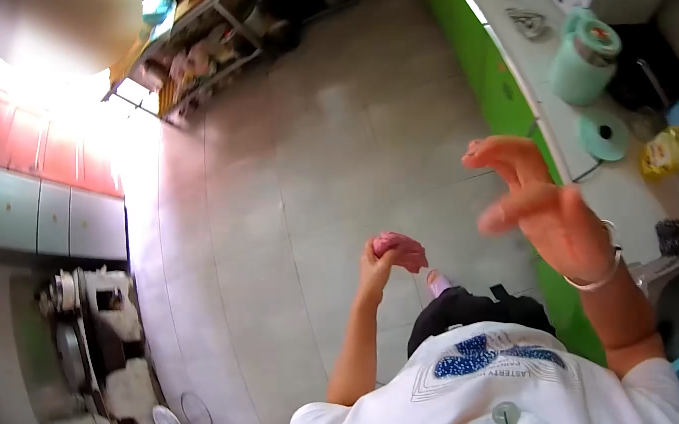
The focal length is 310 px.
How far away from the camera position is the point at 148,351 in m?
2.11

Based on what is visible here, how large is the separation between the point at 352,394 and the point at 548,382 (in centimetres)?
27.7

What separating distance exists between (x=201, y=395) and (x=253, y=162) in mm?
1734

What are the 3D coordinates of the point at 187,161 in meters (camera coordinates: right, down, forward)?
(-1.230, -0.407, 2.239)

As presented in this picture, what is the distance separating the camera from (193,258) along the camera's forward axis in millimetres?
1996

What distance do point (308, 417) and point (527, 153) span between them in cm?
36.6

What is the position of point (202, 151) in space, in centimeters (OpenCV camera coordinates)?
(-105.3, -45.6, 215.6)

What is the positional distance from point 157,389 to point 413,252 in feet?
8.87

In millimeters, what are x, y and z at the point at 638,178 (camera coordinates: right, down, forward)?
(722, -102, 487)

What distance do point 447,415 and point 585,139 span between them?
0.70 m

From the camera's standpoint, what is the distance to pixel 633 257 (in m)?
0.47

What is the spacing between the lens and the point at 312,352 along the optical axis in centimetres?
156.7

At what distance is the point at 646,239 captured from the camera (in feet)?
1.50

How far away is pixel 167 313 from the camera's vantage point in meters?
2.06

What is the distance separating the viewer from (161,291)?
211.8 centimetres

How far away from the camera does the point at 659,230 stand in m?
0.44

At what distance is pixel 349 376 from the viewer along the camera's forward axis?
40.4 cm
